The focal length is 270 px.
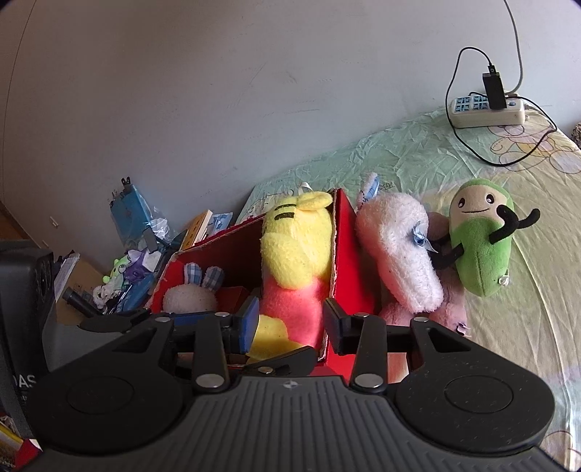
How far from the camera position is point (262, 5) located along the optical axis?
1.439 ft

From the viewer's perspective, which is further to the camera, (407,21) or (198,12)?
(198,12)

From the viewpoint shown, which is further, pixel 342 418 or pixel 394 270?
pixel 394 270

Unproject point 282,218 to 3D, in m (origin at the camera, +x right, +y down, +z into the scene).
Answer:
(-0.007, -0.015, 0.222)

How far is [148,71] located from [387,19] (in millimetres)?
629

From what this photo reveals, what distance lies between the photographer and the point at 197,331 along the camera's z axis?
0.082 m

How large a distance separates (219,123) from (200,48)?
0.224 m

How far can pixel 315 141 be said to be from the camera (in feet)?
2.205

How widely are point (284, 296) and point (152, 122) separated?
0.764 metres

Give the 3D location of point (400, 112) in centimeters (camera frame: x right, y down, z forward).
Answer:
(26.2, -29.9, 56.7)

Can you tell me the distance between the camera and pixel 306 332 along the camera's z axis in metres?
0.174

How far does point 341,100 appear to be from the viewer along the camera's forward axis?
581 millimetres

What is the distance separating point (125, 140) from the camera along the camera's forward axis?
2.495 ft

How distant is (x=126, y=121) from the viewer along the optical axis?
70.6 centimetres

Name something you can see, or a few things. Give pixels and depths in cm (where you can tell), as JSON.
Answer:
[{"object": "green bed sheet", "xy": [527, 327]}, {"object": "green plush", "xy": [479, 240], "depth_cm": 19.9}, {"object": "pink-white plush", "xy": [399, 251], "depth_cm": 22.0}, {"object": "box wall", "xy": [345, 254], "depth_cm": 23.1}]

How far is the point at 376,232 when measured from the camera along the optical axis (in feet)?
0.770

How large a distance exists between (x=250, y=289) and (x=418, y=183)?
1.059 feet

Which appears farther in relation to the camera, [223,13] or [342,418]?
[223,13]
